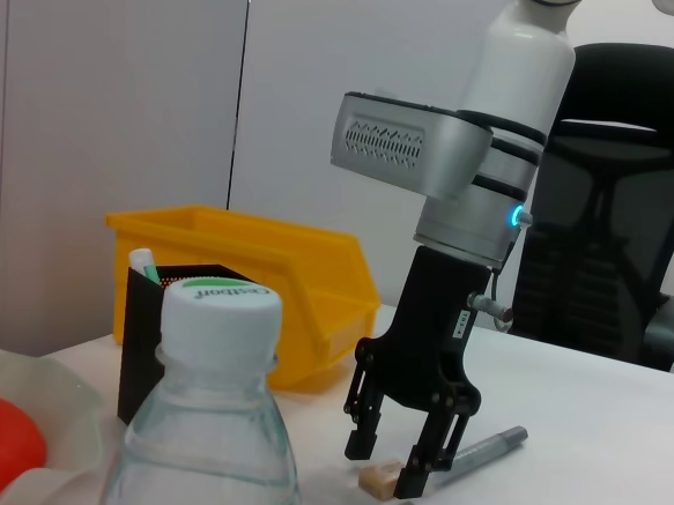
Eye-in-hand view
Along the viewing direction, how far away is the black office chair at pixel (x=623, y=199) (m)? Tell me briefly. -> Around 1.727 m.
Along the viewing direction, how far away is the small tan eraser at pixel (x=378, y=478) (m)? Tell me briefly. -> Around 0.436 m.
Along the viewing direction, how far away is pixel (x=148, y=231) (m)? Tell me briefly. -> Around 0.590 m.
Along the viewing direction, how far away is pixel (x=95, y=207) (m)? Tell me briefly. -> Around 0.694 m.
